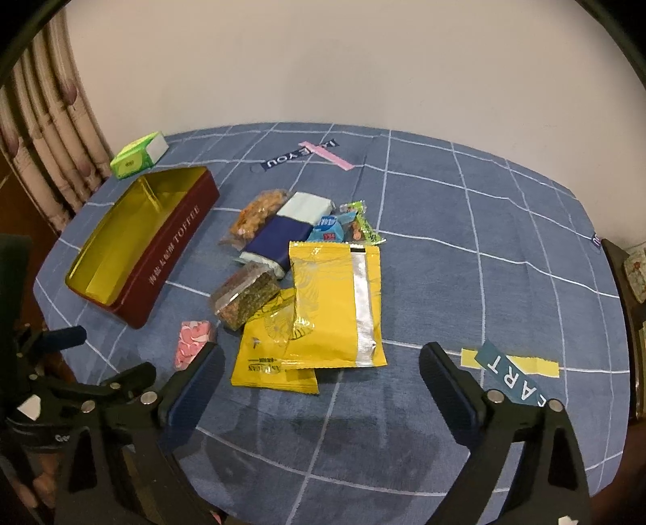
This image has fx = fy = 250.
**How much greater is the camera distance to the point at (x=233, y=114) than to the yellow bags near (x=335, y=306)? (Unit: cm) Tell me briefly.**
Around 31.6 cm deeper.

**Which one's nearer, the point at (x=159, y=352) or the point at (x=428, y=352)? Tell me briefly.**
Pretty sure it's the point at (x=428, y=352).

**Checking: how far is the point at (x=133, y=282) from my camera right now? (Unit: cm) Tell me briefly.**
The depth is 20.6 cm.

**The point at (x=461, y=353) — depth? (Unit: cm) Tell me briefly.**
I'd estimate 18.9 cm.

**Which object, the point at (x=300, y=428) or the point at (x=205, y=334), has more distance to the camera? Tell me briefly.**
The point at (x=205, y=334), by depth.

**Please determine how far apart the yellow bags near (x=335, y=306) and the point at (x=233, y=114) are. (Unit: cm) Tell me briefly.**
Somewhere around 56.3 cm.

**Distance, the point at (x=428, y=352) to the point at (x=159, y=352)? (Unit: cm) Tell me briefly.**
Straight line: 24.2 cm.

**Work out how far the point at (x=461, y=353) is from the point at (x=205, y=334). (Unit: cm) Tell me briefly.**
It comes to 22.5 cm.

